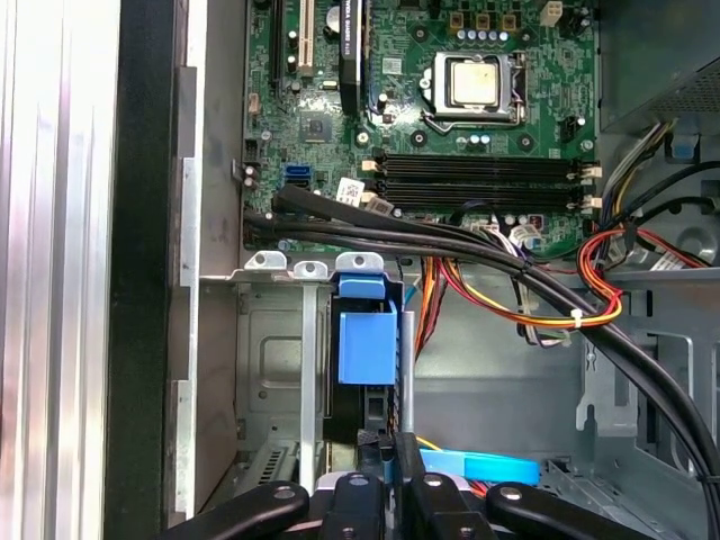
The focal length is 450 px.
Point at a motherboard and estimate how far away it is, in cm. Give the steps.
Position in the image: (408, 109)
Edges: (244, 127), (594, 127)
Size in the image = 594 − 244 = 350 px
Physical size ≈ 24.4 cm
Depth = focal length × physical size / size in the image = 450 × 24.4 / 350 = 31.4 cm
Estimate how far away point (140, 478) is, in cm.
14.2
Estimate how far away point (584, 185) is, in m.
0.30
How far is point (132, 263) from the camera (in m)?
0.14
